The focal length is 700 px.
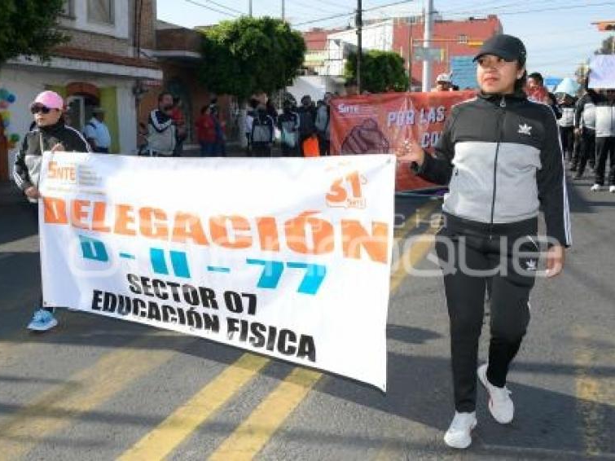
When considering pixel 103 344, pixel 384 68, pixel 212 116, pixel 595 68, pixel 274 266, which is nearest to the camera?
pixel 274 266

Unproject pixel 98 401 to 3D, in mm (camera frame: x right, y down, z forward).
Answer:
(-1139, 932, 3790)

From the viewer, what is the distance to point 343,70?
56044 millimetres

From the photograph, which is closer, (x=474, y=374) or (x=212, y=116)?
(x=474, y=374)

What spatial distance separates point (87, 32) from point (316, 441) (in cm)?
2026

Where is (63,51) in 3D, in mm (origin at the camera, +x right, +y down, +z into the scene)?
(-6327, -4644, 18089)

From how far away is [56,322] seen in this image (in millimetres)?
5179

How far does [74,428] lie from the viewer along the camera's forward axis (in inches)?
136

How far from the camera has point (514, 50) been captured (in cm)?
317

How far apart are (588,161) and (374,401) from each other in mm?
15280

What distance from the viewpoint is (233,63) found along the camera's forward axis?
27.3 metres

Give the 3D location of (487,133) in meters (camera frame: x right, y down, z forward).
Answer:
(0.82, -0.44, 3.20)

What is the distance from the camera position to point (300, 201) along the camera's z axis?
144 inches

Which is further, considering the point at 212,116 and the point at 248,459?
the point at 212,116

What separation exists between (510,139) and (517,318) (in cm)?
82

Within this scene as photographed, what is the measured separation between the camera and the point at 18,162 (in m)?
5.13

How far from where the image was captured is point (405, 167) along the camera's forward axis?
11.3m

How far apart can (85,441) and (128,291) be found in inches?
51.2

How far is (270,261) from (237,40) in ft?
81.6

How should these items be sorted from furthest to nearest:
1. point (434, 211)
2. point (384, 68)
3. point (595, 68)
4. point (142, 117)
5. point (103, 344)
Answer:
point (384, 68) → point (142, 117) → point (595, 68) → point (434, 211) → point (103, 344)

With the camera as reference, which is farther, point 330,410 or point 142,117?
point 142,117

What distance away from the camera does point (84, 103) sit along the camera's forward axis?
21192 mm

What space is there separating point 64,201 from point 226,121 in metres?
28.5
